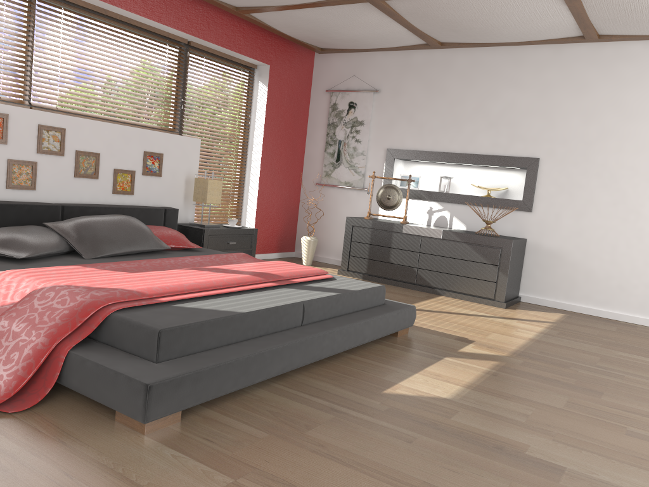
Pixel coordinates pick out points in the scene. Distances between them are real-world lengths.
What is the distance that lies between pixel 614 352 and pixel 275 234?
3.79 meters

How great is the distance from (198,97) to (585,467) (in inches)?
182

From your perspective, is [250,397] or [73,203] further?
[73,203]

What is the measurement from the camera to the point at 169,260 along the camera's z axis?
11.2 feet

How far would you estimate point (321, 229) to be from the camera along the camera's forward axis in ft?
21.8

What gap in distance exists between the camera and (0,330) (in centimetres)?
224

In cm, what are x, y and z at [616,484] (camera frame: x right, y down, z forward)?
(100, 82, 191)

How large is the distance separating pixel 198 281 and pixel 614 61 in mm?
4209

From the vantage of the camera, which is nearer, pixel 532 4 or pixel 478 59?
pixel 532 4

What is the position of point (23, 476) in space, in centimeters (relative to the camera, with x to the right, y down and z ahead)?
(-85, 65, 158)

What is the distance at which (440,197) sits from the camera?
5803 mm

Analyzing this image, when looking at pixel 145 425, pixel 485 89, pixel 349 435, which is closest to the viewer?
pixel 145 425

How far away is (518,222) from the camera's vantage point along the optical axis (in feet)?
17.7

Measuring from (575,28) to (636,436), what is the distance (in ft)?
11.3

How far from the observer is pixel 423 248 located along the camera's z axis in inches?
210

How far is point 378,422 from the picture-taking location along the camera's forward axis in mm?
2209

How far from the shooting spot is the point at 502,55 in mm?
5443

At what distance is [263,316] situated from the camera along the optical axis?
2567mm

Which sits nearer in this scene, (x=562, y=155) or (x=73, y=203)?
(x=73, y=203)

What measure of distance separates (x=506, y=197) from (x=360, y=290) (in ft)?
9.75

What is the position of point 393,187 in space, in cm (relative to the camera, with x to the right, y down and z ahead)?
(70, -57, 575)

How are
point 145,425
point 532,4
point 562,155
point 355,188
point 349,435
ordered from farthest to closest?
point 355,188
point 562,155
point 532,4
point 349,435
point 145,425

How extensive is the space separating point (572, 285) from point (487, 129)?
170cm
